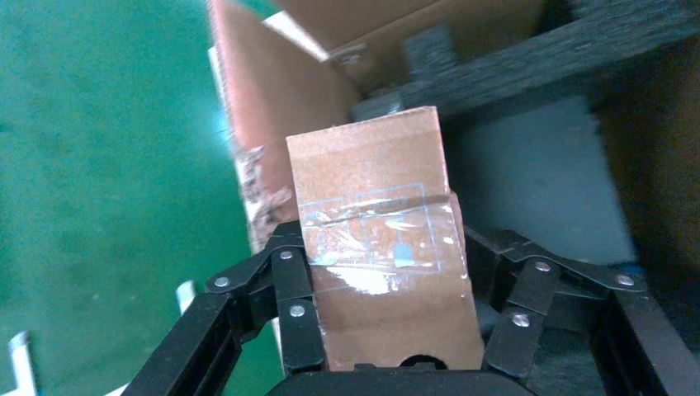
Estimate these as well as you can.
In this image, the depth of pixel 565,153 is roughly 31 cm.
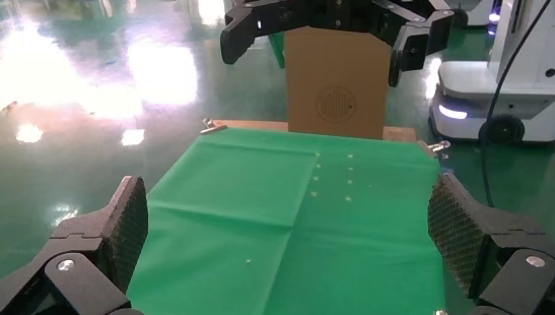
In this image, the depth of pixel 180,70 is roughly 321 cm.
